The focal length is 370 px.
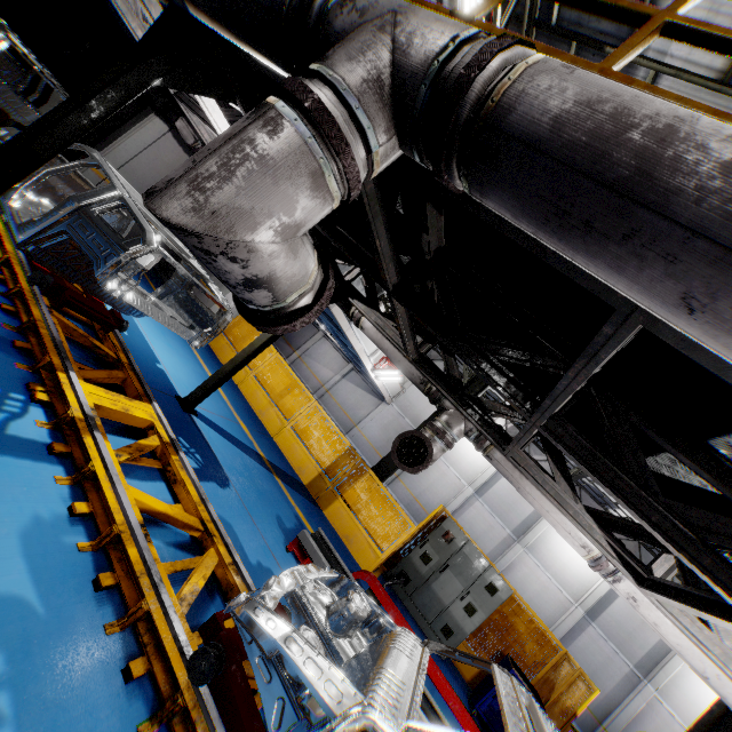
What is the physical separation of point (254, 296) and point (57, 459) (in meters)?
2.88

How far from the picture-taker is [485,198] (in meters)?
1.41

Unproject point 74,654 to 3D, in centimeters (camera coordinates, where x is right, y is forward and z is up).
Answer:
(-181, 227, -179)

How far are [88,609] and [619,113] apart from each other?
3.88 metres

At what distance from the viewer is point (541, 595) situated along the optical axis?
20.4 metres

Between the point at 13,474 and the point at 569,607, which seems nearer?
the point at 13,474

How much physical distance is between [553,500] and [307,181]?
4.83 metres

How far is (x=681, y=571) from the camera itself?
150 inches

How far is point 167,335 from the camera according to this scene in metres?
8.45

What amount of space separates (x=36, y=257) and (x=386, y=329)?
4.79 meters

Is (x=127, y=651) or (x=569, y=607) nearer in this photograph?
(x=127, y=651)

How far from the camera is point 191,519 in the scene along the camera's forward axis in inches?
155

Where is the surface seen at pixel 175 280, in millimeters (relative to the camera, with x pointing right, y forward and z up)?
(-3144, 6043, 1407)

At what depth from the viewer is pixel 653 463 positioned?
12.1ft

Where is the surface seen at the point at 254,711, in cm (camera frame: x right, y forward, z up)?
(-79, 259, -245)

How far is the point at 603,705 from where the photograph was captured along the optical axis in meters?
18.2

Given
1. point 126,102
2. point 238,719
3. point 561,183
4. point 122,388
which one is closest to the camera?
point 561,183

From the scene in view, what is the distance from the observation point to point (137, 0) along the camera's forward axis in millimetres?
4121

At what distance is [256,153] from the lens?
1.39m

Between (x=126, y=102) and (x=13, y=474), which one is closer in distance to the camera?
(x=13, y=474)

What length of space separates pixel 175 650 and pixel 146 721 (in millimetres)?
365

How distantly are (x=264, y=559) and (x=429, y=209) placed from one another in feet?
15.7

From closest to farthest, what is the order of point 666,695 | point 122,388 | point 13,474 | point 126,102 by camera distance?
point 13,474 < point 126,102 < point 122,388 < point 666,695
